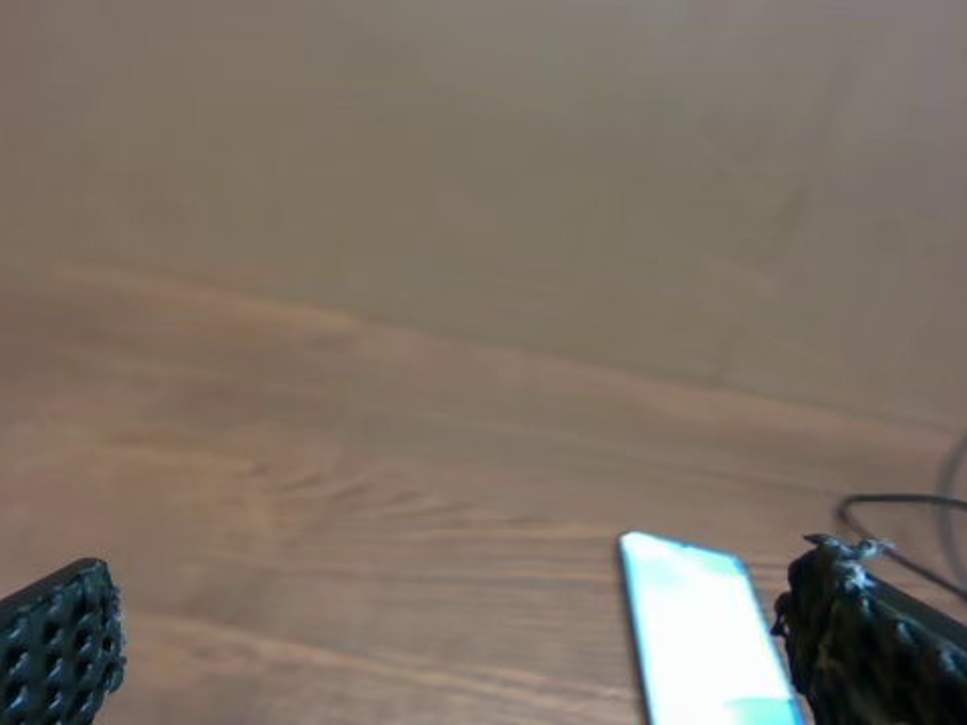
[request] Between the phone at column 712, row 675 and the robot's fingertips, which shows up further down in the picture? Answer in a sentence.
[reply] In the picture, the phone at column 712, row 675 appears further down.
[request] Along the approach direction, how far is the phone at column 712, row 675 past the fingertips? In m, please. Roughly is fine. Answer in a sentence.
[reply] The approach-axis offset between the TCP and the phone at column 712, row 675 is 0.15 meters.
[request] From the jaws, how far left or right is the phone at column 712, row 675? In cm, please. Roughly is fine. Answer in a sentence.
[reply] The off-center distance of the phone at column 712, row 675 from the gripper centerline is 14 centimeters to the right.
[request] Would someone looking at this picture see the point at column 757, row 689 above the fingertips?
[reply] No.
